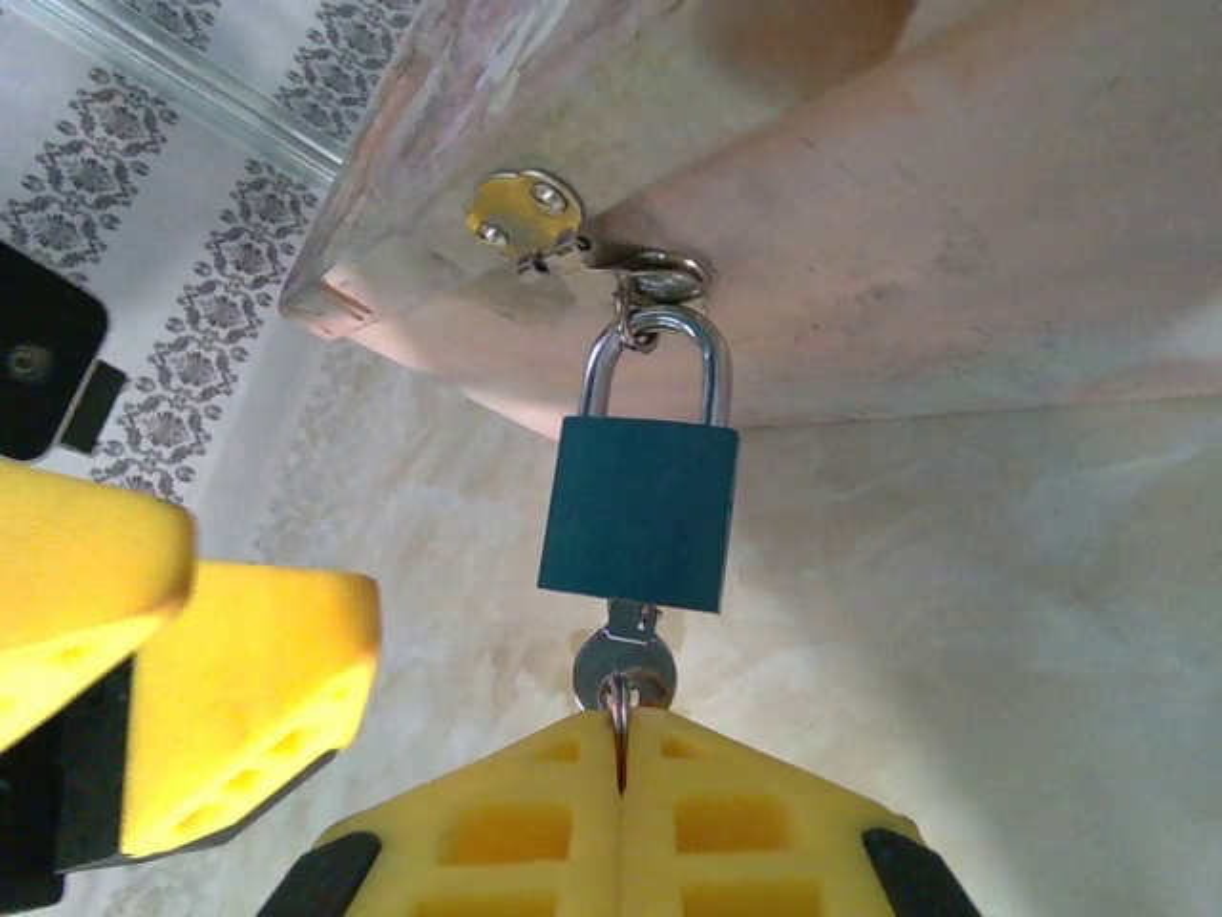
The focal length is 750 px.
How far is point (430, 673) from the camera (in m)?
0.236
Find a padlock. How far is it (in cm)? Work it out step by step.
Location: (642, 491)
Edges: (560, 440), (736, 465)
Apparent span = √((736 - 560)² + (465 - 440)²) = 178 px
Actual span ≈ 2.4 cm
Distance from the camera = focal length × actual span / apparent span = 750 × 2.4 / 178 = 10.1 cm
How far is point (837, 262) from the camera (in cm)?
9.3
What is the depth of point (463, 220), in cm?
10.4
